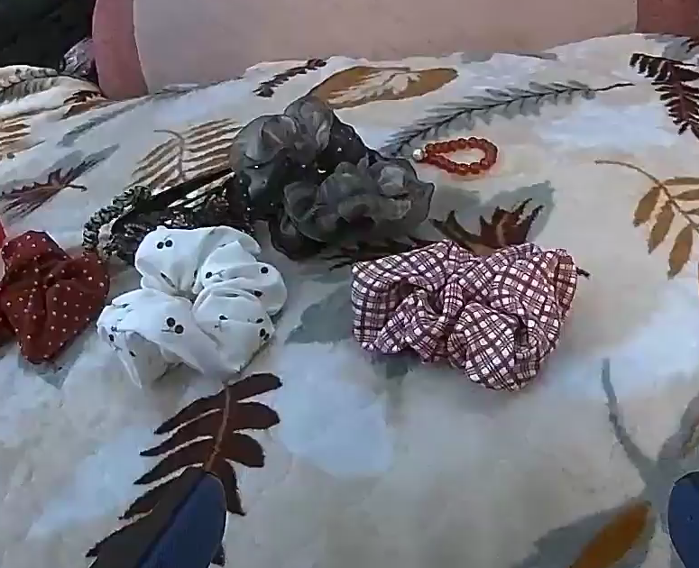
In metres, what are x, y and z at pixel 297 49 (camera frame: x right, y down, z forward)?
(-0.071, -0.282, 0.627)

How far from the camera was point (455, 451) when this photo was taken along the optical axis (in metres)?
0.187

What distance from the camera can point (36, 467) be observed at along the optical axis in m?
0.209

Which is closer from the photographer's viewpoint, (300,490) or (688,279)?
(300,490)

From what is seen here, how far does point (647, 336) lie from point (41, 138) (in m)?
0.657

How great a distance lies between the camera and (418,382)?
21.7 centimetres

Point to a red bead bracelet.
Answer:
(462, 158)

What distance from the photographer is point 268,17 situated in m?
0.612

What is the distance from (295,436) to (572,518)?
0.105m

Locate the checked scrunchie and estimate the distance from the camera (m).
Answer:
(466,311), 0.205 m

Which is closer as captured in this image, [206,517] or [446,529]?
[206,517]

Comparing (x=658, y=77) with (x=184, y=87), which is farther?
(x=184, y=87)

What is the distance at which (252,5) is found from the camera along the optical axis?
1.995 feet

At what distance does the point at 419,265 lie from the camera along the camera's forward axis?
228mm

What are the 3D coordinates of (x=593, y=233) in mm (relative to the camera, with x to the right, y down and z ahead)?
(129, -29, 276)

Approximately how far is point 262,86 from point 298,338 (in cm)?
38.9

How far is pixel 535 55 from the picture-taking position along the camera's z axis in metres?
0.551

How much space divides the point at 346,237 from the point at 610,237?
5.53 inches

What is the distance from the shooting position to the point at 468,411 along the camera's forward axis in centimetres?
20.1
